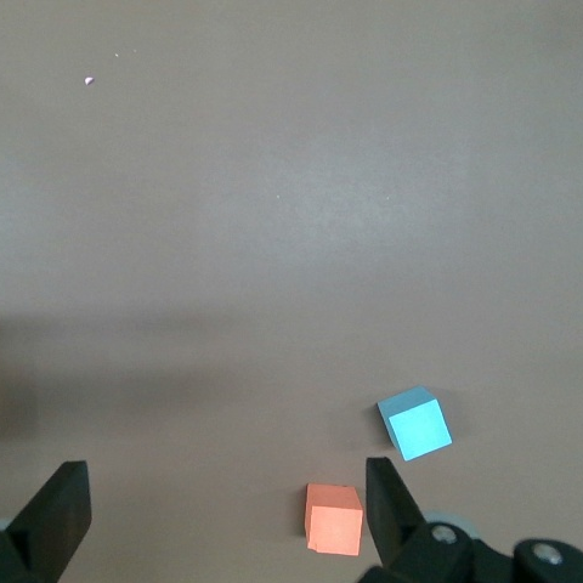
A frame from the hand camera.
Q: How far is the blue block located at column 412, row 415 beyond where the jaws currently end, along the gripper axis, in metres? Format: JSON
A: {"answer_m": 0.38}
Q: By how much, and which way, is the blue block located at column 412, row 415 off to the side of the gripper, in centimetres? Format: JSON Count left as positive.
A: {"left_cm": -20}
